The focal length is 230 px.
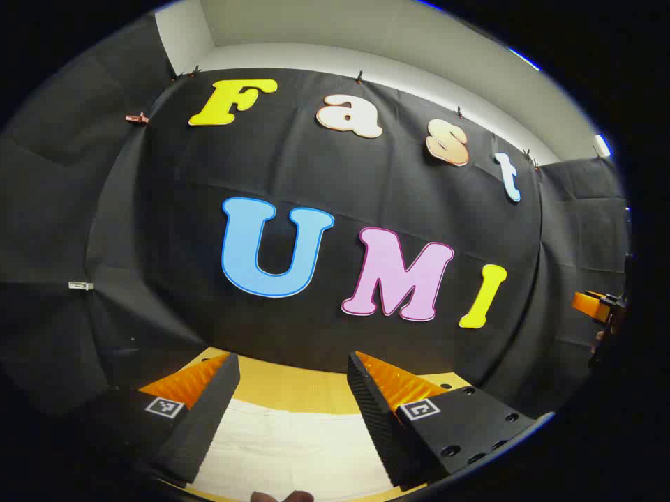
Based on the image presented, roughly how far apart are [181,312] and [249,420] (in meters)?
0.486

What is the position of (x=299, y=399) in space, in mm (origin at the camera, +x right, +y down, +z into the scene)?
(-85, 522, 541)

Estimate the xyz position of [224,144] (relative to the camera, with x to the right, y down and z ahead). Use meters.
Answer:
(-0.324, -0.379, 0.553)

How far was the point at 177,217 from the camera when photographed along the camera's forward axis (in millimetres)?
557

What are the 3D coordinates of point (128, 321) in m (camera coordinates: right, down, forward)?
(-0.725, 0.296, 0.504)

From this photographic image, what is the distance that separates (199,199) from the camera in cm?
56.0

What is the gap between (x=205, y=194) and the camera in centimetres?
56.1

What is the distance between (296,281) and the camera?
629 mm

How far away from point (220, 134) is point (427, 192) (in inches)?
27.54

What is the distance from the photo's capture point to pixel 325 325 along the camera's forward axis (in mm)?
678

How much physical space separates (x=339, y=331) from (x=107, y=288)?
83.7 centimetres

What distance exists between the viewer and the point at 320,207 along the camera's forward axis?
0.618m

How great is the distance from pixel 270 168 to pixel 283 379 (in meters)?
0.790

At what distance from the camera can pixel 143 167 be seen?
52.0 cm

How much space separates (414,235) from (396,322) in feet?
1.081

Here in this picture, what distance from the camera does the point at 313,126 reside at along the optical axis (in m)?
0.598

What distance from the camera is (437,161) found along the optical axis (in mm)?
673

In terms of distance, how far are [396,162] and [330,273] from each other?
1.504ft
